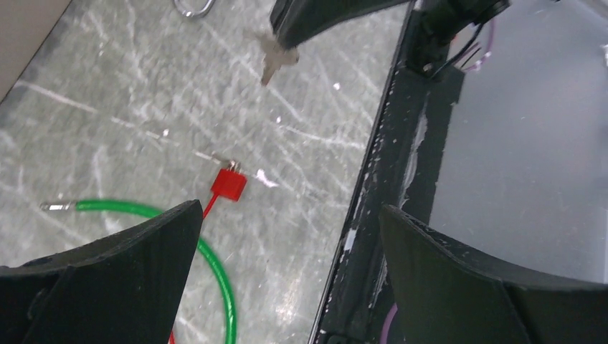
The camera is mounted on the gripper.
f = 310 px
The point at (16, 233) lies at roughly 0.31 m from the camera.
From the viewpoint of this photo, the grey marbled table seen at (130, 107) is 0.37 m away.
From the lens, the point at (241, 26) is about 0.43 m away.
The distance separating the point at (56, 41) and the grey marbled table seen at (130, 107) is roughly 0.11 m.
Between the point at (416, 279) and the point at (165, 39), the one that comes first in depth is the point at (416, 279).
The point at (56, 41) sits 0.36 m from the camera.
